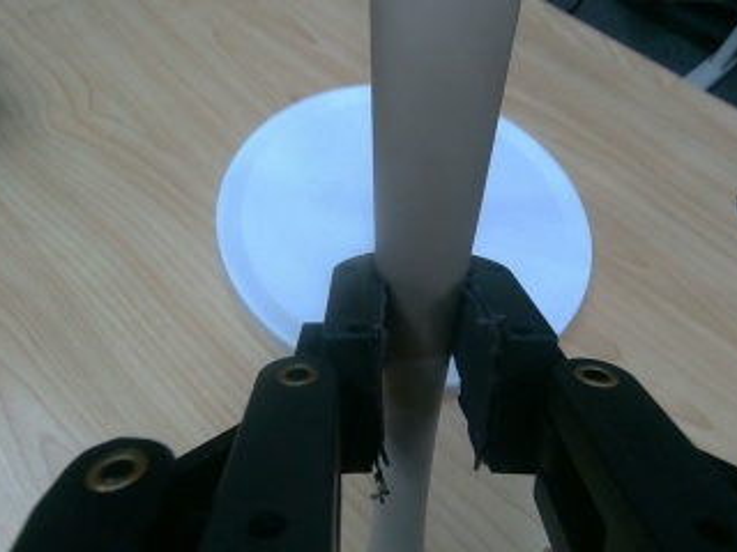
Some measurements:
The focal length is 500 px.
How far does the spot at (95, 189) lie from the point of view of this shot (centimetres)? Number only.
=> 28.3
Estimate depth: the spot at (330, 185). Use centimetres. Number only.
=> 28.5
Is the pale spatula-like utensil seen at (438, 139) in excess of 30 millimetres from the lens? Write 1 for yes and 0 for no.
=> 1
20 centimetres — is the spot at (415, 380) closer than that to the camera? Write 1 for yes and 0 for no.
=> 1
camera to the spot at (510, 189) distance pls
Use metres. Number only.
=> 0.296
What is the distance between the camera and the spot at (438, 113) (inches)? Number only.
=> 2.6
